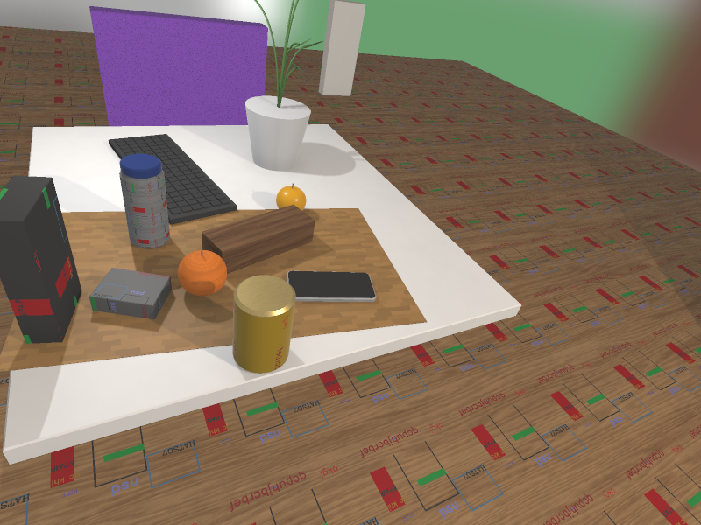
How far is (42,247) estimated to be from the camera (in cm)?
48.8

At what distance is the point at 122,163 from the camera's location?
0.640 metres

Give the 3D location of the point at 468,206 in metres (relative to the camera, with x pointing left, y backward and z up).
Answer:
(-0.686, -2.537, 0.329)

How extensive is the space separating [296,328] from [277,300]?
13.1 cm

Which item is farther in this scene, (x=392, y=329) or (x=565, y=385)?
(x=565, y=385)

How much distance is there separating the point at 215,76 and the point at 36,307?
6.948 ft

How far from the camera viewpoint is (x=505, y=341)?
1670mm

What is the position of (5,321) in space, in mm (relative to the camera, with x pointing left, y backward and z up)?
(1070, -1353, -184)

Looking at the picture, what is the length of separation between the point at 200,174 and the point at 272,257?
0.966 ft

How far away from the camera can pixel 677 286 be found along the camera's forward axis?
221.9 centimetres

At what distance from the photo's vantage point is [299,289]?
2.274 ft

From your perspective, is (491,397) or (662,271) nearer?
(491,397)

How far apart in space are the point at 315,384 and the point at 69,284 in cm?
90.6

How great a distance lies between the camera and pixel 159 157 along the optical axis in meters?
0.940

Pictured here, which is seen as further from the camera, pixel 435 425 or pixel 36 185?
pixel 435 425

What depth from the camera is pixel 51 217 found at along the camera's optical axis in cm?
51.1

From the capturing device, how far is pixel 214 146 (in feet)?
3.511
